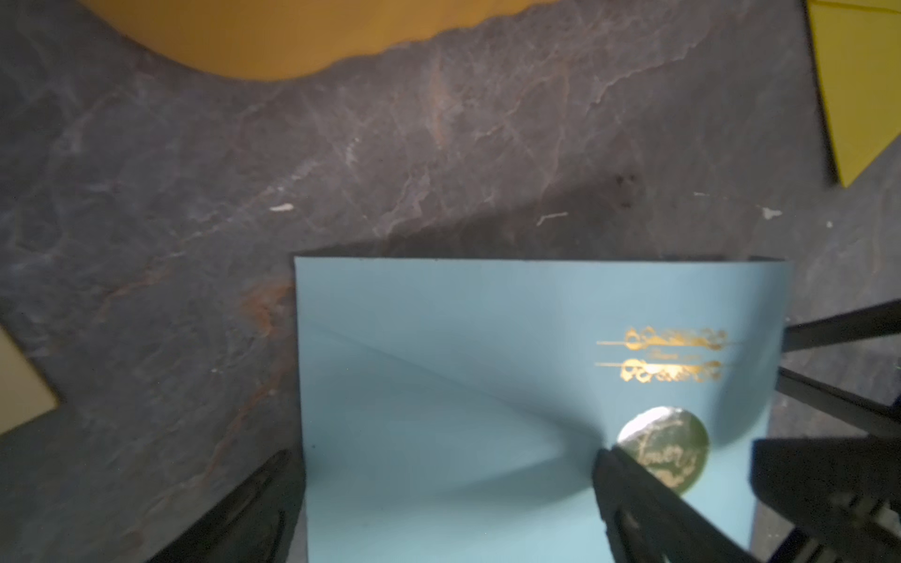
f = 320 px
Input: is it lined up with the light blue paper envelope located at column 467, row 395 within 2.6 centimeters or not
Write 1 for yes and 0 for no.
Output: 1
